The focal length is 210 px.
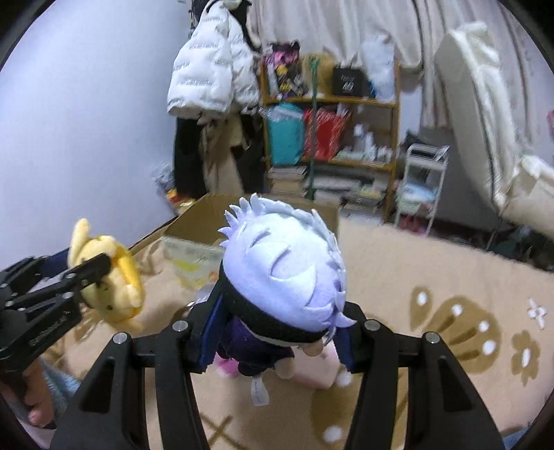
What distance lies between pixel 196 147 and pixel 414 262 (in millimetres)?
1062

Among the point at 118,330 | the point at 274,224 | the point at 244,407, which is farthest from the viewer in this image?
the point at 244,407

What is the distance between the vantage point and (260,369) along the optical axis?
0.352 ft

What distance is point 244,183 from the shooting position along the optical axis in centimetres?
122.5

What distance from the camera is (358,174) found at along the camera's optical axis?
3.482ft

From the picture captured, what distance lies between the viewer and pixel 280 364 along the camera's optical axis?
0.097 meters

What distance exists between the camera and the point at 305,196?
116.0 centimetres

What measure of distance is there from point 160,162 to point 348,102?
1100 mm

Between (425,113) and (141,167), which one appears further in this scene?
(141,167)

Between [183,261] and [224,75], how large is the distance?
0.829m

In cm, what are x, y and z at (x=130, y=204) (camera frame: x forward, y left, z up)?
(101.1, 83.1, 14.7)

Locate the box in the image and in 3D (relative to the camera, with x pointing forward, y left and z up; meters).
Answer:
(194, 221), at (0.354, 0.143, 0.014)

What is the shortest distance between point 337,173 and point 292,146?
28.4 centimetres

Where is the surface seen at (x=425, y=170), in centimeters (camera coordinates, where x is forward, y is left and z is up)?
(90.8, -79.6, 31.7)

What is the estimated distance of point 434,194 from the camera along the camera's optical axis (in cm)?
80.2

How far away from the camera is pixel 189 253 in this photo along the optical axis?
0.276 meters

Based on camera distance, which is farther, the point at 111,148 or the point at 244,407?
the point at 111,148

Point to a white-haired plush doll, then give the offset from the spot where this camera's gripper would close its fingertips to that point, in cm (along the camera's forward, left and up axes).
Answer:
(284,273), offset (-4.3, -0.2, 1.9)

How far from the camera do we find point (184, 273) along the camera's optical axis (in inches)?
12.25
